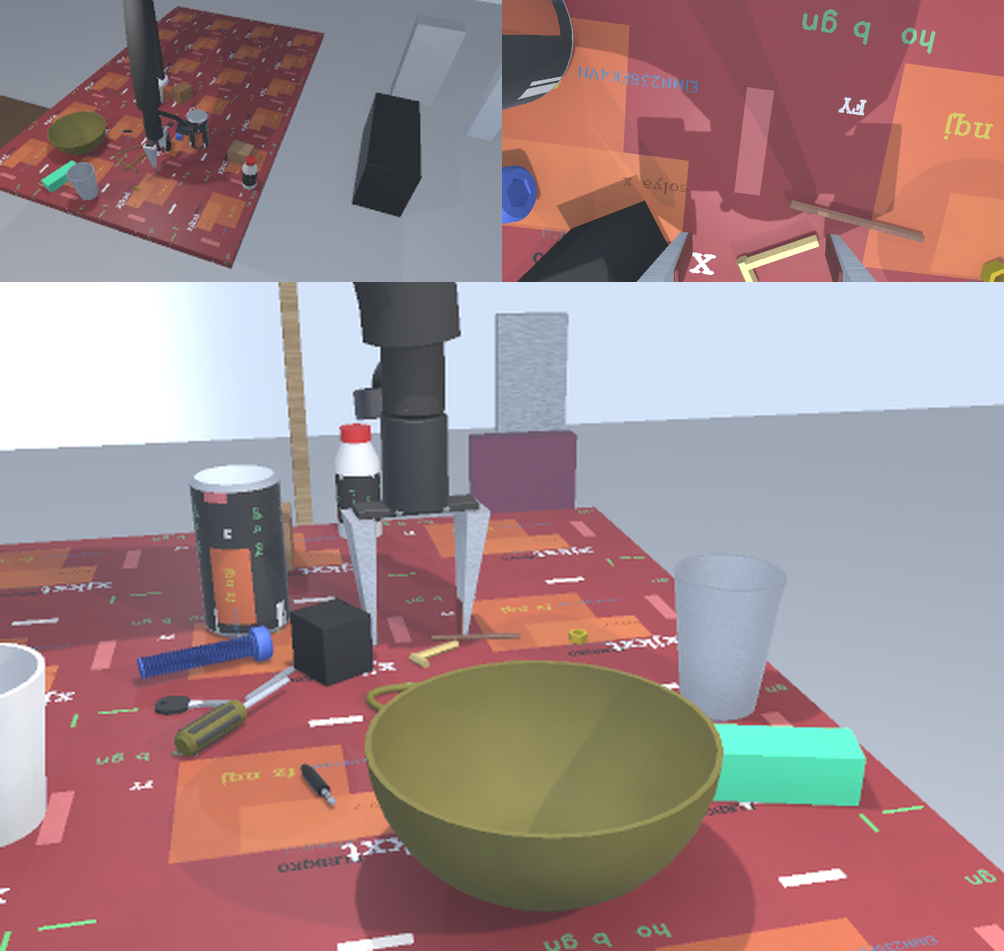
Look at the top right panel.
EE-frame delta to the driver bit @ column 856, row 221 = right 47 millimeters / up 7 millimeters / forward 6 millimeters
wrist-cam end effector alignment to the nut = right 124 millimeters / down 27 millimeters
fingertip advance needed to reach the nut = 7 millimeters
